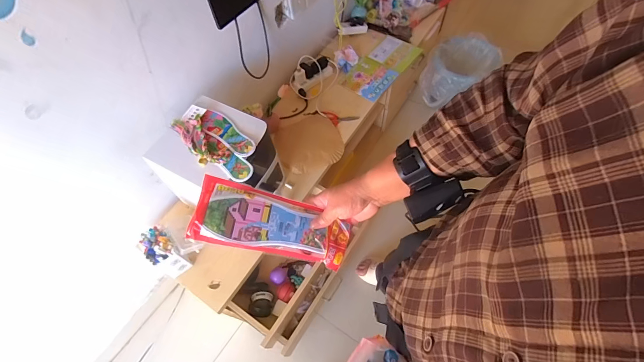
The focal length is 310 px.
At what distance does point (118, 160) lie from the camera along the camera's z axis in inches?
33.61

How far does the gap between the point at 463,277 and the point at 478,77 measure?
1.365 metres

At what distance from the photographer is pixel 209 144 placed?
781mm

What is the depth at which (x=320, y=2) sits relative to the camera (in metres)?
1.185

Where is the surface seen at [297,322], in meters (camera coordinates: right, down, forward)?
(-0.085, 0.493, 1.076)

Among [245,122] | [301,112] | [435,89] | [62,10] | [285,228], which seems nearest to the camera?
[285,228]

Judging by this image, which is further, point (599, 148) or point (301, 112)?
point (301, 112)

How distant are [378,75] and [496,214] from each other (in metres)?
1.129

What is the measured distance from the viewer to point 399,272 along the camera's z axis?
44.0 centimetres

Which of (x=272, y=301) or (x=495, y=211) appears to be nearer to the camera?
(x=495, y=211)

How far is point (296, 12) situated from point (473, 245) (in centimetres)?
117.8

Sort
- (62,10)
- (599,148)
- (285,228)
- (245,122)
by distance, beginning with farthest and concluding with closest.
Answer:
(245,122)
(62,10)
(285,228)
(599,148)

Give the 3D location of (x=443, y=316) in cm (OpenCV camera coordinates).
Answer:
(10.4, 11.7, 26.6)

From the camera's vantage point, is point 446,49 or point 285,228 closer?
point 285,228

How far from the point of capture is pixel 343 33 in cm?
135.1

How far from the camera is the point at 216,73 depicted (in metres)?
0.969

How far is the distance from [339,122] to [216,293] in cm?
69.6

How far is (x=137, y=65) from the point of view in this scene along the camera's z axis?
769mm

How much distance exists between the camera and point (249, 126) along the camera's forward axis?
0.825 metres

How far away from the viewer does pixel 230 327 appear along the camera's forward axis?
1.305 metres

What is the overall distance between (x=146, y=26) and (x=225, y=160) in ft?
1.222

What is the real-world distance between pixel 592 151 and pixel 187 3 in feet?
2.949

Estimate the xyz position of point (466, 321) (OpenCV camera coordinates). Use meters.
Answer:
(0.107, 0.104, 0.227)
